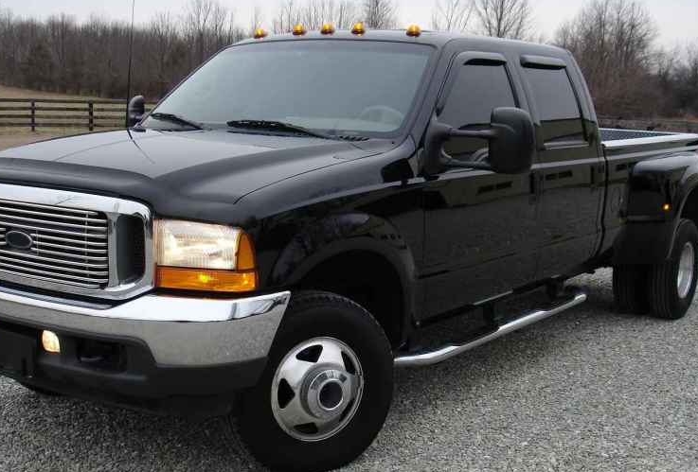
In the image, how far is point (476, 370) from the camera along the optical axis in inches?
200

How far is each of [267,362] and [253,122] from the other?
4.74 ft

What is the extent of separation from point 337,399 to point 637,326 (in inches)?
139

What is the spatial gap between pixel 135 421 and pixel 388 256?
1.47m

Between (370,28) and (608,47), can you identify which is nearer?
(370,28)

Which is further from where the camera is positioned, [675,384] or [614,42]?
[614,42]

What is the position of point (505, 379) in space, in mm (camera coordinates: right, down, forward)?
(883, 814, 4916)

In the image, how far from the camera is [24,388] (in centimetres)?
449

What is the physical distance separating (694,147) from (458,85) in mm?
3419

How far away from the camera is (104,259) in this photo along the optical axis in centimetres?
306

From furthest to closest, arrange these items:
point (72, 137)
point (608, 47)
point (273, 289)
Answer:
point (608, 47) → point (72, 137) → point (273, 289)

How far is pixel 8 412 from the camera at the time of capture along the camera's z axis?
4140 millimetres

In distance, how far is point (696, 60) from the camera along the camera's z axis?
77.0 m

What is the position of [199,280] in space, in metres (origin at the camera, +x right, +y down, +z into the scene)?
(-0.53, 0.16, 3.03)

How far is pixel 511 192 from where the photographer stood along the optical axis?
4543 mm

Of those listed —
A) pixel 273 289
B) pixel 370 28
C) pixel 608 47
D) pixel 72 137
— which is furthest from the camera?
pixel 608 47

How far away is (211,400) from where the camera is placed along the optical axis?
3.14m

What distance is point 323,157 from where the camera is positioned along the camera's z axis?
11.9ft

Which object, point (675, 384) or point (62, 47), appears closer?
point (675, 384)

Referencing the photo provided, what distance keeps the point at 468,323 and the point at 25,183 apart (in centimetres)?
361

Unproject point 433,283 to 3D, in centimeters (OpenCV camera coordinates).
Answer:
(40, 22, 408)

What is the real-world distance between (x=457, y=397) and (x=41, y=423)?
6.86 feet

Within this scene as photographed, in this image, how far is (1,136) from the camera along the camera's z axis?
3122cm
